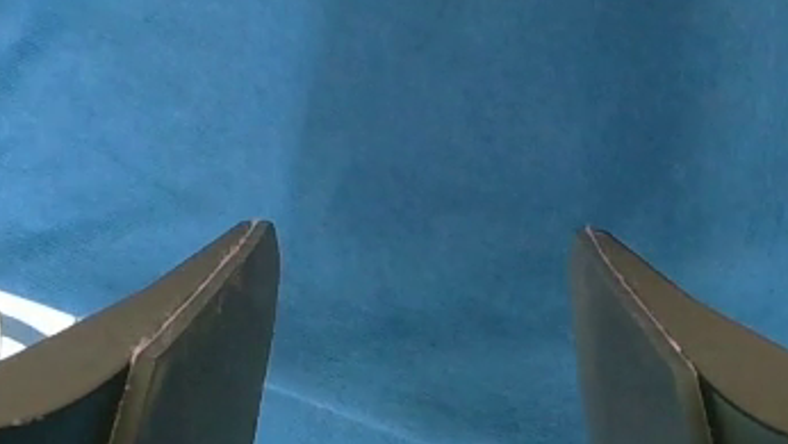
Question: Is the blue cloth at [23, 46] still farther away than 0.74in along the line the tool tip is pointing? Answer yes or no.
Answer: yes

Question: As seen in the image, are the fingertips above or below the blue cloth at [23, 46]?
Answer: below

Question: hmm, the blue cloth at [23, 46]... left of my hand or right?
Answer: left

